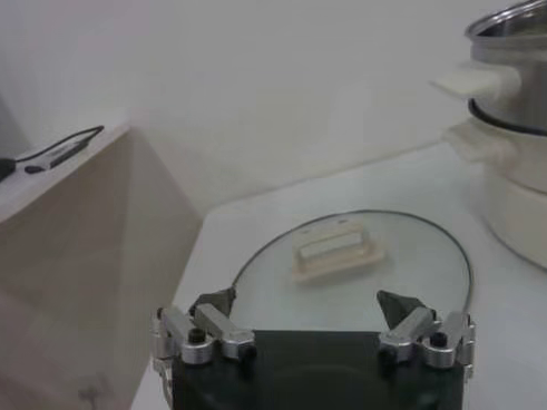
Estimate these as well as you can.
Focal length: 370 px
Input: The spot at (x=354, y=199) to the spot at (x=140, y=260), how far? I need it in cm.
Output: Approximately 49.0 centimeters.
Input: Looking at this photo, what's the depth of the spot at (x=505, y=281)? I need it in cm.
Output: The camera is 34.5 centimeters from the spot at (x=505, y=281).
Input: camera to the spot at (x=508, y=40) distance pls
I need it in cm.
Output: The spot at (x=508, y=40) sits about 26.7 centimeters away.
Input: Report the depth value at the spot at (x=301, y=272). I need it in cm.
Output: 41.1 centimeters.
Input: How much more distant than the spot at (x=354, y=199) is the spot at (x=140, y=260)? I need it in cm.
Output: The spot at (x=140, y=260) sits 23.0 centimeters further back.
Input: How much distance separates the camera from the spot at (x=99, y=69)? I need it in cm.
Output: Its depth is about 62.5 centimeters.
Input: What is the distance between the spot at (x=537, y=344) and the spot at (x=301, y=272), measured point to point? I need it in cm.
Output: About 22.7 centimeters apart.
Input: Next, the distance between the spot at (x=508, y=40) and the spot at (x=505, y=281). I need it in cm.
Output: They're about 22.0 centimeters apart.
